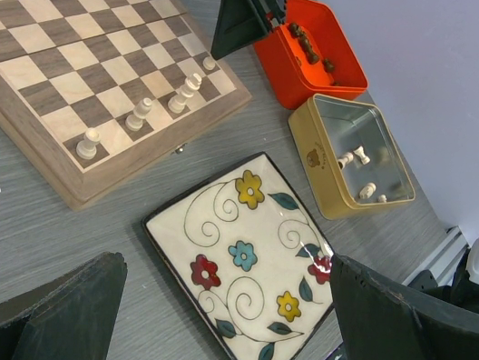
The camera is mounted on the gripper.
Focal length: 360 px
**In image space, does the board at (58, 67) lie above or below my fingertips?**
above

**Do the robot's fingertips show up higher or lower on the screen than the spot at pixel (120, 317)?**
higher

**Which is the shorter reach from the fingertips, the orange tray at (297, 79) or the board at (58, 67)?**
the board

